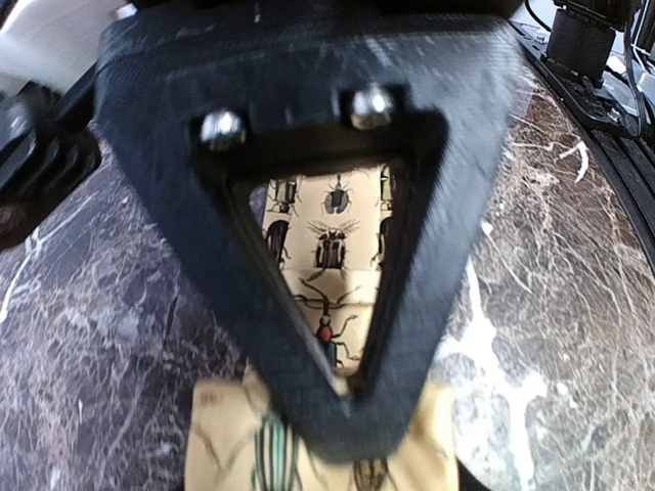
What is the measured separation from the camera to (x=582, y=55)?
22.0 cm

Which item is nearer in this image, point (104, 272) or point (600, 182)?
point (104, 272)

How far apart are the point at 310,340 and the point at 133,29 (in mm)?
59

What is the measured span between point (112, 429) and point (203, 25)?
12.4 centimetres

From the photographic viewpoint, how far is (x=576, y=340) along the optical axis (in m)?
0.11

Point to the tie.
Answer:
(328,297)

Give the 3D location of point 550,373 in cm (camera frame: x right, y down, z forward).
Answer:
(8.4, 4.6, 10.3)

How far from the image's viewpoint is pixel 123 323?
4.85 inches

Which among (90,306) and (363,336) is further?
(90,306)

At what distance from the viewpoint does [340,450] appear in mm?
58

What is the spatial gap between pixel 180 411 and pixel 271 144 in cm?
9.6

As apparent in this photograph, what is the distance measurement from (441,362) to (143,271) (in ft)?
0.41

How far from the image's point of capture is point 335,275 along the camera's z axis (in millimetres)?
119

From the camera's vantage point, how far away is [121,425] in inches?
3.86

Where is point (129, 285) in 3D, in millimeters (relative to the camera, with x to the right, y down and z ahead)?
(-81, 17, 135)

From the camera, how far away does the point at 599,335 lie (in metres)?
0.11

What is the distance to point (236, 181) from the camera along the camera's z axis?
6.0 centimetres

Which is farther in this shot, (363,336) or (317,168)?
(363,336)
